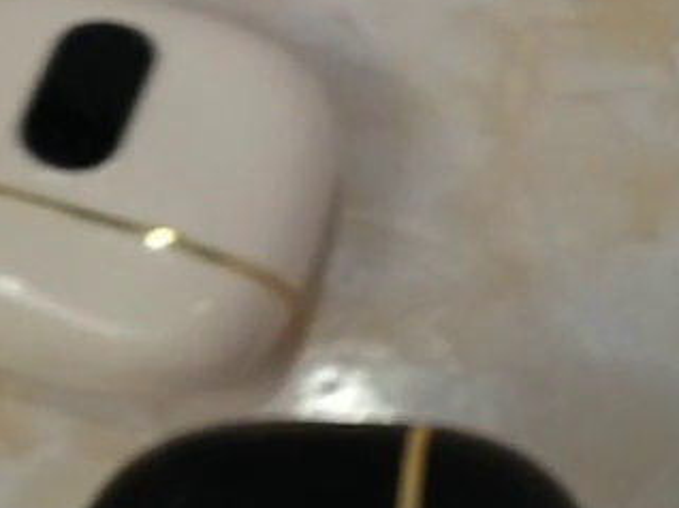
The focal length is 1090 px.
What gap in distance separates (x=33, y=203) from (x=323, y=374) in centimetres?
3.9

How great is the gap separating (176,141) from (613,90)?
0.195 ft

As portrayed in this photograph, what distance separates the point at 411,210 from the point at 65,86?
1.76 inches

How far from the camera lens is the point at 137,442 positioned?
0.126 metres

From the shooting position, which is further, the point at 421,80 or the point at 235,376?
the point at 421,80

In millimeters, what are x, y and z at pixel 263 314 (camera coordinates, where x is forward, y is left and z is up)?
(113, 8, -6)

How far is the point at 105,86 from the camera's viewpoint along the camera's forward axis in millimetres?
115

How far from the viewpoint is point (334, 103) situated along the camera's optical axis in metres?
0.139

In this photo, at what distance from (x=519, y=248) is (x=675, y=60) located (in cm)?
3.4

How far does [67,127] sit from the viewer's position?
11.3cm

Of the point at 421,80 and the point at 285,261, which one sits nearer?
the point at 285,261

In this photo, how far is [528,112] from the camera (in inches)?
5.42

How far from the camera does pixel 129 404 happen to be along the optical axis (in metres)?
0.127

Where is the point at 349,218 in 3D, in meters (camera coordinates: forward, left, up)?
(0.134, -0.001, 0.004)

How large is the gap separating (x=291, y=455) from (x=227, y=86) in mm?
47

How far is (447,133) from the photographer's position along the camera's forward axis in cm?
13.7

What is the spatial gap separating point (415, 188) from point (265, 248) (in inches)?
1.14

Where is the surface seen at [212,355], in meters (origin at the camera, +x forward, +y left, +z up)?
(0.113, 0.013, -0.011)

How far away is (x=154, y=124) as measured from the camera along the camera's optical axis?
0.372 feet

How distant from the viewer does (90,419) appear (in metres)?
0.127
